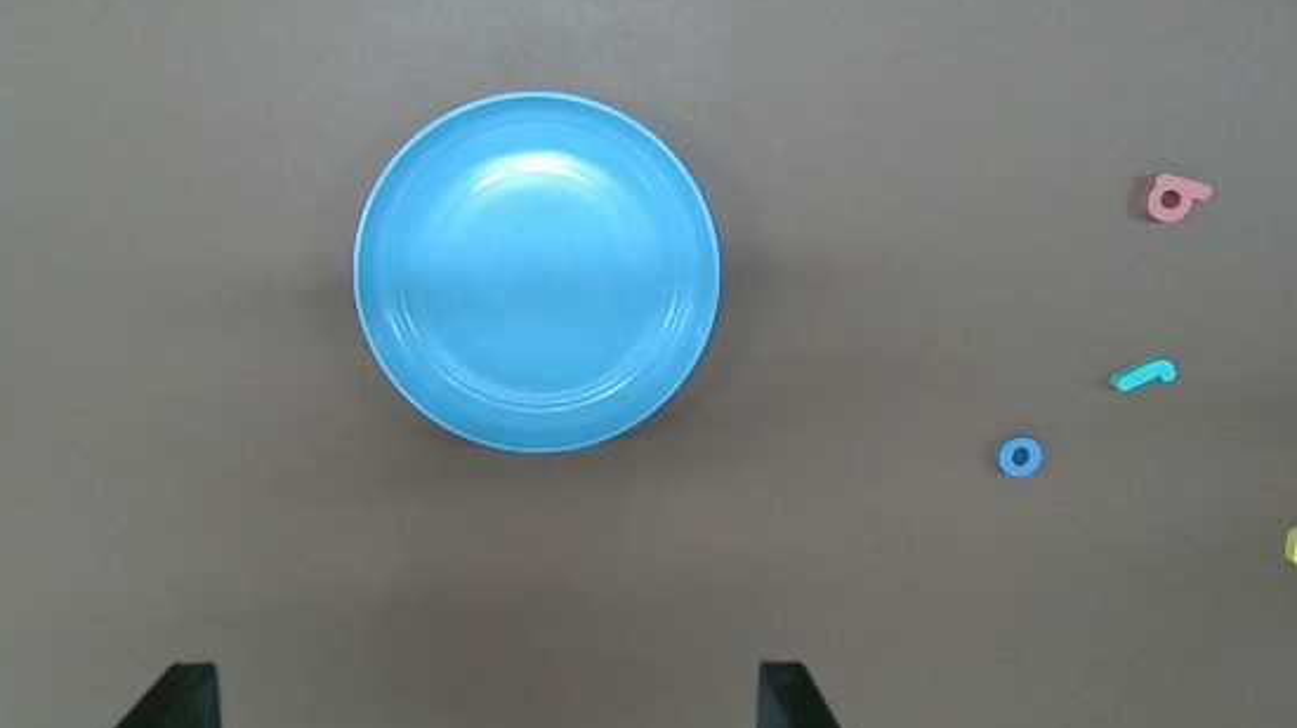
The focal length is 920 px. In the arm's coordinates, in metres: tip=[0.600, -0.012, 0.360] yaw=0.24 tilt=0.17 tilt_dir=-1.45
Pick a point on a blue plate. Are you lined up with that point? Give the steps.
Blue plate: at (538, 257)
Where the gripper would land: (543, 283)
Offset right in the image ≈ -0.003 m
Offset up in the image ≈ 0.014 m
Image right, in the arm's axes = (cos(yaw), sin(yaw)) = (cos(0.24), sin(0.24)) = (0.971, 0.238)
Image up, in the arm's axes = (-sin(yaw), cos(yaw)) = (-0.238, 0.971)
Move = offset right · image right + offset up · image up = -0.003 · (0.971, 0.238) + 0.014 · (-0.238, 0.971) = (-0.006, 0.013) m
New position = tip + move = (0.600, -0.012) + (-0.006, 0.013) = (0.594, 0.001) m
Length of the move = √((-0.006)² + 0.013²) = 0.014 m
Lined up (within 0.02 m)? 0.014 < 0.02, so yes
